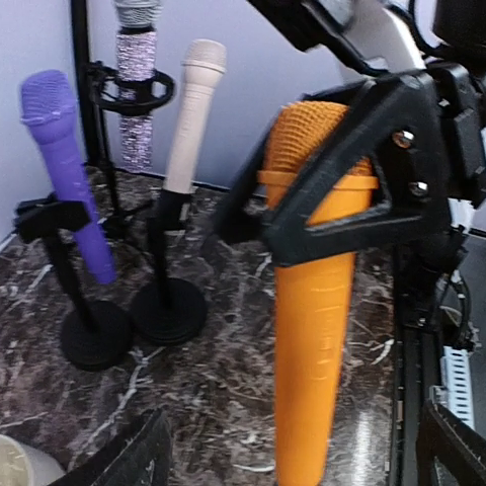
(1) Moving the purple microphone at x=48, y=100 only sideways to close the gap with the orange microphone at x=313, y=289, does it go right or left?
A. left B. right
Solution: B
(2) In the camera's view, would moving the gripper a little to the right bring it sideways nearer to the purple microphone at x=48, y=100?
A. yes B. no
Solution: B
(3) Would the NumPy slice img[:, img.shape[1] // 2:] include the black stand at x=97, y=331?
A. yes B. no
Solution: B
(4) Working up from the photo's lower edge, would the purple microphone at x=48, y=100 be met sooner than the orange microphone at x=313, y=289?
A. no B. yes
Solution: A
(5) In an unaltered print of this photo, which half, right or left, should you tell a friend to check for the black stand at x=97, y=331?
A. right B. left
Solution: B
